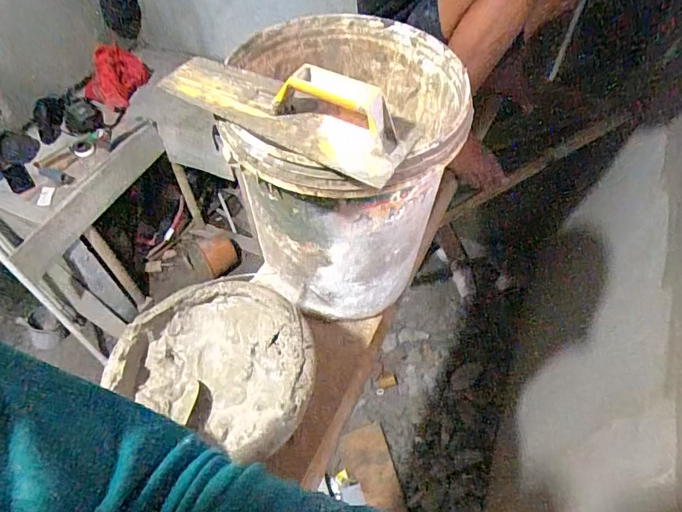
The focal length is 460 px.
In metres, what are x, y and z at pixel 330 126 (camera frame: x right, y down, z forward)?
(-0.011, -0.140, 0.494)

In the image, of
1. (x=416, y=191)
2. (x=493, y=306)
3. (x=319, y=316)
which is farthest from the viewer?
(x=493, y=306)

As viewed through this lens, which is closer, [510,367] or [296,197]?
[296,197]

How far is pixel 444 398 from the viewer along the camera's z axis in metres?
2.034

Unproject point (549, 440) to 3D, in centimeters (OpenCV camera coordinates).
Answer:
(83.3, 73.9, 183.0)

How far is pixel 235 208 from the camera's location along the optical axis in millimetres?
2445

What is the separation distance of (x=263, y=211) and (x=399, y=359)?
1717 millimetres

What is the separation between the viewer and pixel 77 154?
6.041 ft

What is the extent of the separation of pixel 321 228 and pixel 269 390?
0.678 feet

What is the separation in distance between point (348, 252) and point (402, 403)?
5.365 ft

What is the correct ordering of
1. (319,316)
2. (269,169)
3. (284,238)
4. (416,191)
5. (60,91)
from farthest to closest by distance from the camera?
(60,91), (319,316), (284,238), (416,191), (269,169)

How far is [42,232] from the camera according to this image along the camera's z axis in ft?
5.929

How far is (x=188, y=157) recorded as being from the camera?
215.2cm

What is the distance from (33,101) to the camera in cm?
180.4

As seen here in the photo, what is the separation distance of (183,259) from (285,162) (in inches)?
84.94

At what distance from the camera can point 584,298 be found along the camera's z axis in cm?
197.0

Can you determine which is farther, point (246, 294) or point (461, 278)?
point (461, 278)

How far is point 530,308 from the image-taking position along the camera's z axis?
7.019ft

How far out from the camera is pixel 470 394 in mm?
2003

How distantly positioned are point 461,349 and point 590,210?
0.945m

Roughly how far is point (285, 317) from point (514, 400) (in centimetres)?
169.7

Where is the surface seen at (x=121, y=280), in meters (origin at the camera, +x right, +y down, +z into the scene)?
(-0.996, 0.112, 2.082)

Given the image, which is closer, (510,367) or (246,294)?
(246,294)
